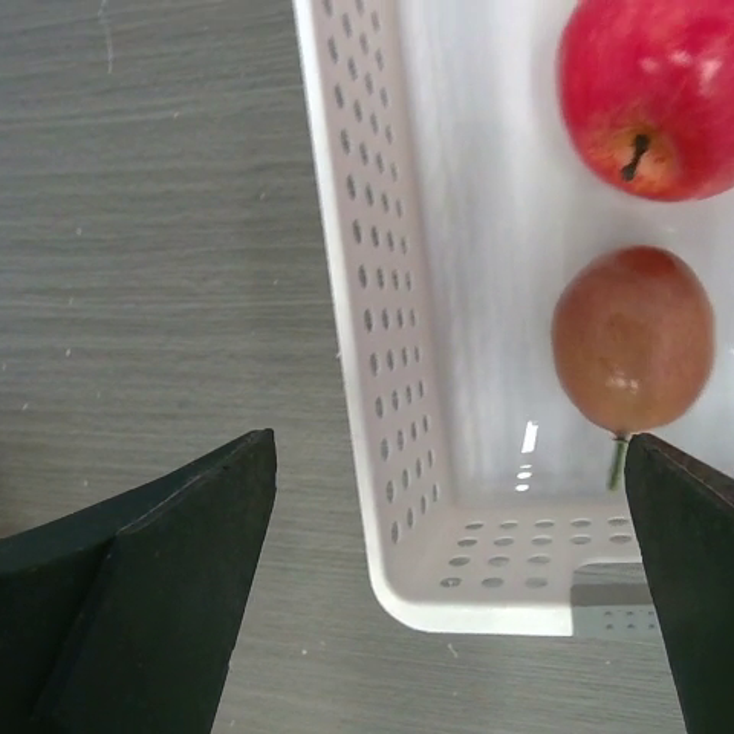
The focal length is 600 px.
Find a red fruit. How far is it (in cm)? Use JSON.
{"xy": [681, 90], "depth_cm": 17.3}
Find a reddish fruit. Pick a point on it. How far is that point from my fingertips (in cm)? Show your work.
Where the fingertips would meet: at (447, 445), depth ≈ 14.9 cm
Reddish fruit: at (633, 320), depth ≈ 19.5 cm
Ahead = object depth - fingertip depth = 19.5 - 14.9 = 4.6 cm
Right of the fingertips ≈ 6.0 cm
Down from the fingertips ≈ -3.5 cm
Total distance = √(ahead² + right² + down²) = √(4.6² + 6.0² + (-3.5)²) = 8.3 cm
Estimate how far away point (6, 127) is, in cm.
30.6
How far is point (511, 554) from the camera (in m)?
0.223
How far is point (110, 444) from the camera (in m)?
0.313
